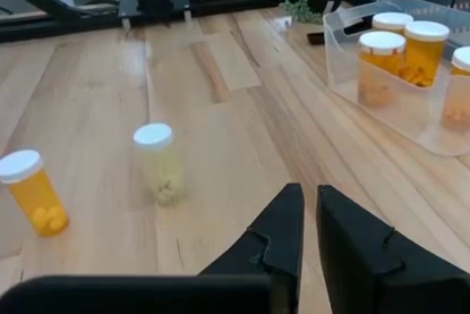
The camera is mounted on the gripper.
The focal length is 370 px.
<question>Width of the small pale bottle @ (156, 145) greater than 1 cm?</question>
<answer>yes</answer>
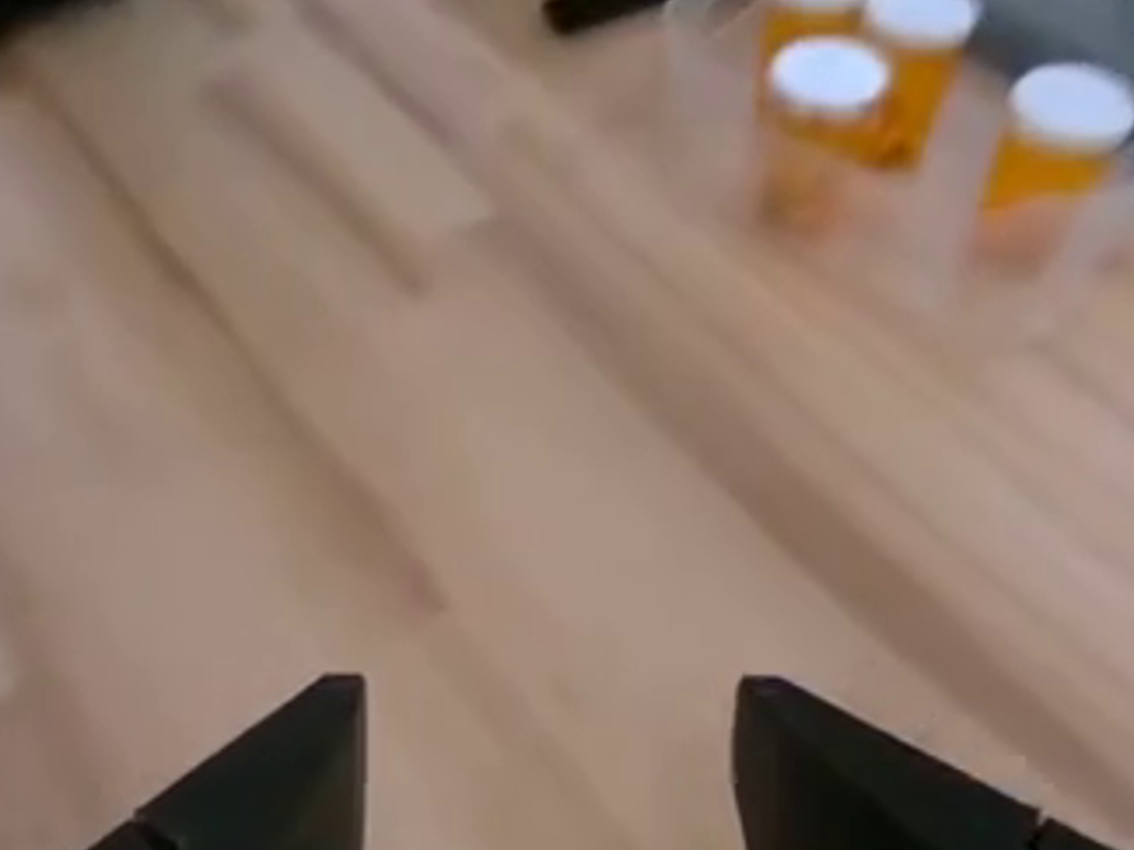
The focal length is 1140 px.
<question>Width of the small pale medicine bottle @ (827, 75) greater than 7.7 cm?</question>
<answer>no</answer>
